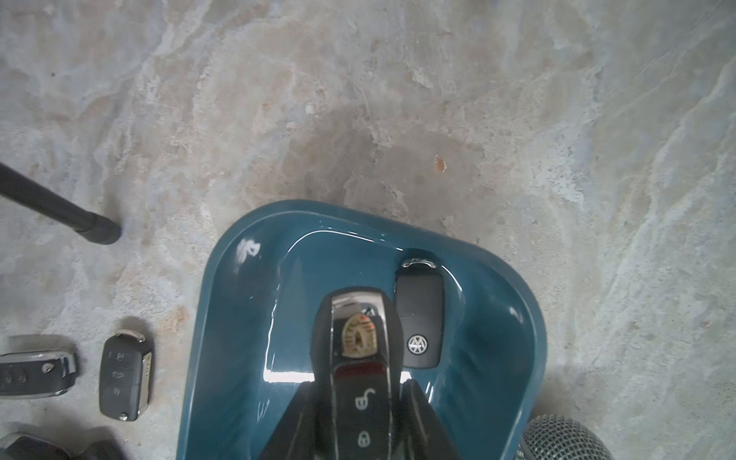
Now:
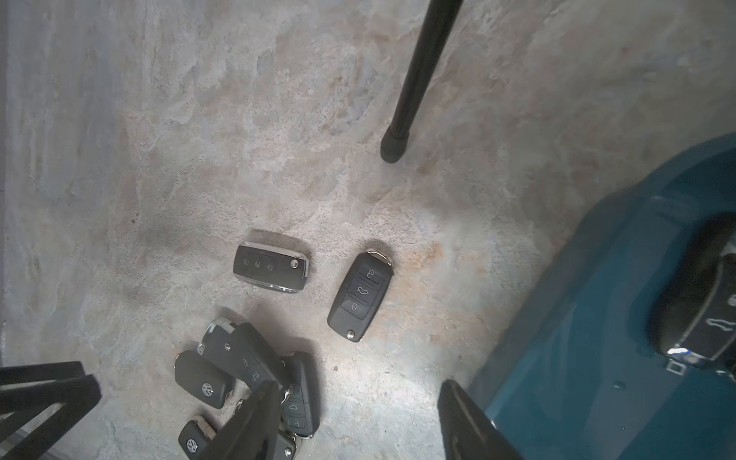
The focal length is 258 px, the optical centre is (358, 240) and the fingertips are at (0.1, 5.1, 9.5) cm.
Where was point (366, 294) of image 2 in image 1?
[122, 377]
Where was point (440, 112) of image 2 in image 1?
[141, 185]
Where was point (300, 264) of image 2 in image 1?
[56, 365]
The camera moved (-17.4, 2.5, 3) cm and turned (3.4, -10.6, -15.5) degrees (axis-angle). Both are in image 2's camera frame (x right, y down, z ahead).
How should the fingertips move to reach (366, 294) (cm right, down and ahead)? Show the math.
In image 1: (122, 377)
Lens distortion: small
Without the rotation = (122, 377) rotated by (-3.4, 10.6, 15.5) degrees = (168, 321)
Shift in x = 168 − 366 = -198 px
Pixels from centre = 168 − 358 = -190 px
Depth = (focal length × move right − pixels from centre × move ahead) / shift = (258 × (-17.4) − (-190) × 3) / (-198) = (-4489.2 − (-570)) / (-198) = -3919.2 / (-198) = 19.8 cm
Right of the camera ≈ 0.6 cm
Down from the camera ≈ 3.9 cm
Offset = (right, down, depth) − fingertips = (0.6, 3.9, 19.8) − (0.1, 5.1, 9.5) = (0.5, -1.2, 10.3) cm
Between the fingers? no
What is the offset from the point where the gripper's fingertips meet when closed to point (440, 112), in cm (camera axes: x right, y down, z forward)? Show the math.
In image 1: (141, 185)
Lens distortion: small
Without the rotation = (141, 185) rotated by (-3.4, 10.6, 15.5) degrees = (231, 163)
Shift in x = 231 − 440 = -209 px
Pixels from centre = 231 − 358 = -127 px
Depth = (focal length × move right − pixels from centre × move ahead) / shift = (258 × (-17.4) − (-127) × 3) / (-209) = (-4489.2 − (-381)) / (-209) = -4108.2 / (-209) = 19.7 cm
Right of the camera ≈ 6.3 cm
Down from the camera ≈ -9.1 cm
Offset = (right, down, depth) − fingertips = (6.3, -9.1, 19.7) − (0.1, 5.1, 9.5) = (6.2, -14.2, 10.2) cm
Between the fingers? no
